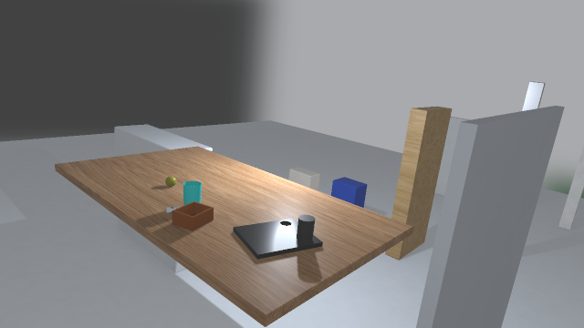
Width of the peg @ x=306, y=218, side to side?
47 millimetres
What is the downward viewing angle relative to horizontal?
16°
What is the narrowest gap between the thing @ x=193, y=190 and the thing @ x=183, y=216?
28 millimetres
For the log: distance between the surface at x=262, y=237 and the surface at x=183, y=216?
234 millimetres
